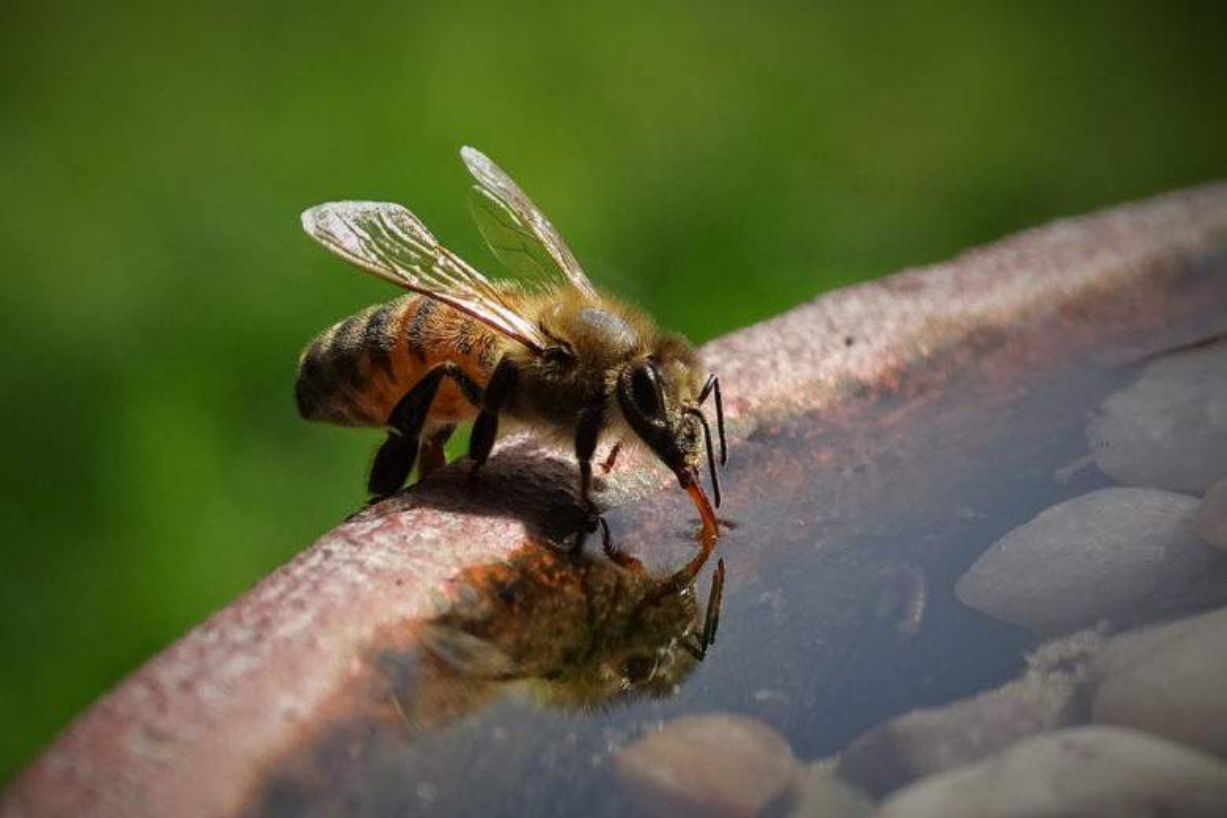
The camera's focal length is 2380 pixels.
1. Please tell me how long the honeybee is. Reply in plain English.
Estimated 1.5 centimeters.
2. Please tell me the depth of the honeybee as seen from the camera. Reply in plain English.
I'd say 7.5 centimeters.
